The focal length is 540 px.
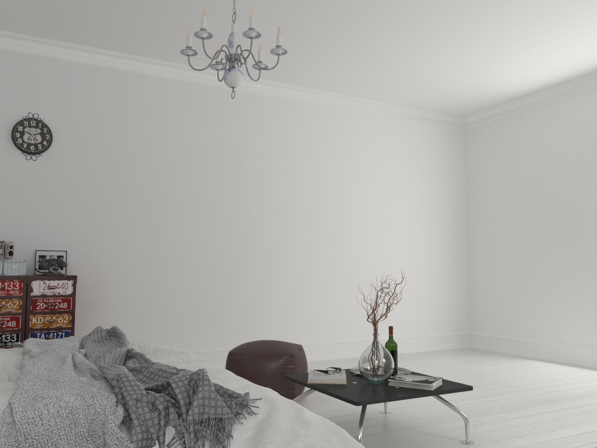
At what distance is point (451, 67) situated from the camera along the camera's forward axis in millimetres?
5461

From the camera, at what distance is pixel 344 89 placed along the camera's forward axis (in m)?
6.10

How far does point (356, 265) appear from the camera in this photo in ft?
20.6

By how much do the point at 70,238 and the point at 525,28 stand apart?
4.36 meters

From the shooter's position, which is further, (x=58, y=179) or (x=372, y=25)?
(x=58, y=179)

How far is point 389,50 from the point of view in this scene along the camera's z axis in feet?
16.5

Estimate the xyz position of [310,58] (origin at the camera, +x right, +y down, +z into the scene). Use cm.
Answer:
(12, -160, 523)

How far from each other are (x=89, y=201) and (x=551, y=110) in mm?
5033

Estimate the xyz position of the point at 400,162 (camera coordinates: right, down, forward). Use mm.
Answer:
(1263, -768, 6714)

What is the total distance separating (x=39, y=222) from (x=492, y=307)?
17.0 feet

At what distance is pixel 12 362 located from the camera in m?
2.53

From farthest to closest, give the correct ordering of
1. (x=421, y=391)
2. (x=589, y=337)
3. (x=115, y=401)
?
1. (x=589, y=337)
2. (x=421, y=391)
3. (x=115, y=401)

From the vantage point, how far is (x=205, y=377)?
69.1 inches

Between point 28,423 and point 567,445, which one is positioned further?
point 567,445

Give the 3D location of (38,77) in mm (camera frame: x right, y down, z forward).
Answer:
(-2320, -1312, 4815)

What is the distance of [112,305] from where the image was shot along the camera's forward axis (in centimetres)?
496

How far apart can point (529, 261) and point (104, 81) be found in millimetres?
4988

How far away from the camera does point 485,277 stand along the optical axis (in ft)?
22.4

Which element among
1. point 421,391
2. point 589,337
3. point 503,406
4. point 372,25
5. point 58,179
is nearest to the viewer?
point 421,391

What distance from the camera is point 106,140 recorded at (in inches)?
199

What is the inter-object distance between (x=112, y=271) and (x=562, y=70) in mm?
4875

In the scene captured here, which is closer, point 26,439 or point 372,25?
point 26,439

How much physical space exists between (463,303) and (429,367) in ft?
5.89
